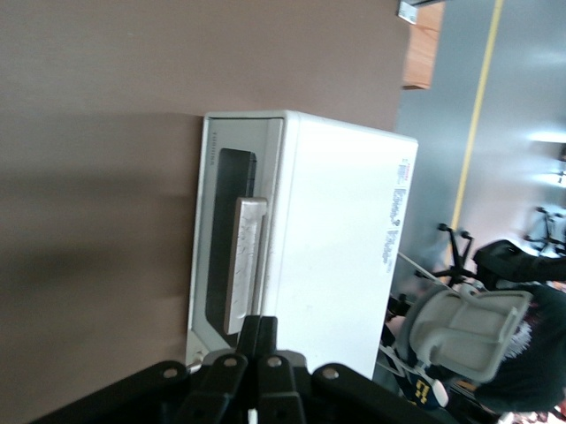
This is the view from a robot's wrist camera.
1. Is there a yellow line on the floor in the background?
Yes, a yellow line runs along the grey floor.
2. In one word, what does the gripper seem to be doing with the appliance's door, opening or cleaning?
Opening
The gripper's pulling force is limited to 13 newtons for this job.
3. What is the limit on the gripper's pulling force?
13 newtons
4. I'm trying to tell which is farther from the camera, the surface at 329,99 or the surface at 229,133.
surface at 329,99
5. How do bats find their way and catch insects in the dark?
Many bats make high-pitched calls and listen for the echoes.
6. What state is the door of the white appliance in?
Shut or nearly shut
